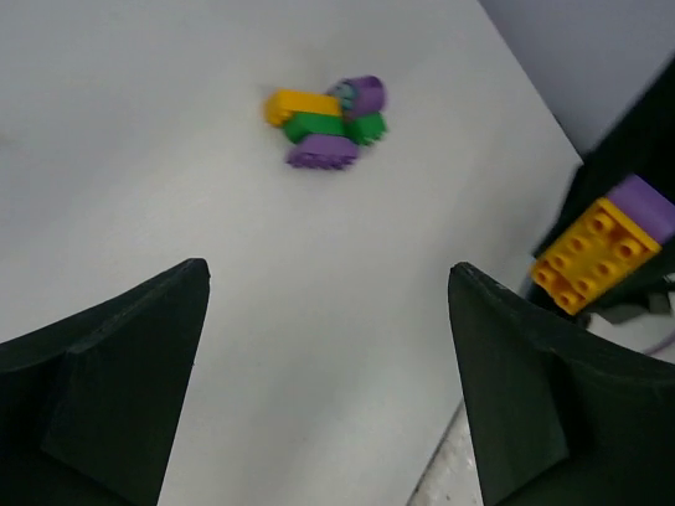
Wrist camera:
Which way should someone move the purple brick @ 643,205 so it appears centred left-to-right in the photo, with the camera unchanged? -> Left.
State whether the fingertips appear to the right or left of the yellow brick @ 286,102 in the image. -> Right.
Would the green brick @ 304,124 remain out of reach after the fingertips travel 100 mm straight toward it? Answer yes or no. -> Yes.
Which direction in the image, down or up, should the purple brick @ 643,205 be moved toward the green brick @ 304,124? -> Up.
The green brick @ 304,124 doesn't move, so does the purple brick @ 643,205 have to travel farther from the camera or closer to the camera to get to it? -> Farther.
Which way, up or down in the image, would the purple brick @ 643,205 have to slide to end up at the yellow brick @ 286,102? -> Up.
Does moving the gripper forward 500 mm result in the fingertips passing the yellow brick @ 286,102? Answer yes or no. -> Yes.
